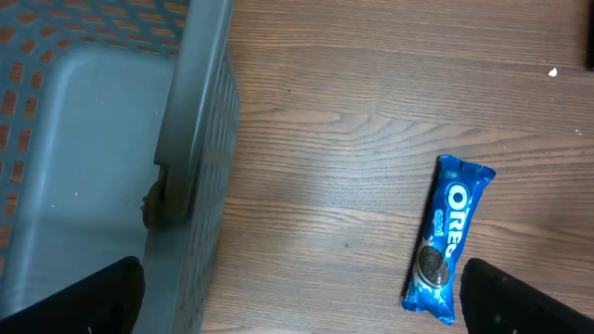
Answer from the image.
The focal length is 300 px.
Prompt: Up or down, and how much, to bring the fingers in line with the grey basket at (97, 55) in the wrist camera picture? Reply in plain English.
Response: About 3.4 cm up.

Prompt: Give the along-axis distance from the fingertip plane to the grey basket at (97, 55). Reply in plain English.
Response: About 33.3 cm, forward only.

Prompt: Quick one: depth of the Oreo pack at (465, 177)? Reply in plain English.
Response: The depth is 36.2 cm.

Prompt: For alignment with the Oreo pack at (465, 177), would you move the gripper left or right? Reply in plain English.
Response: The Oreo pack at (465, 177)? right.

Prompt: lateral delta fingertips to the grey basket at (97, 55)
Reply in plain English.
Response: Roughly 25.6 cm left for the grey basket at (97, 55).

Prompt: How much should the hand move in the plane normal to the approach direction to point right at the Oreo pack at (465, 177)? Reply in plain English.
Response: The alignment correction needed for the Oreo pack at (465, 177) in the end effector's frame is 20.2 cm right and 9.8 cm down.

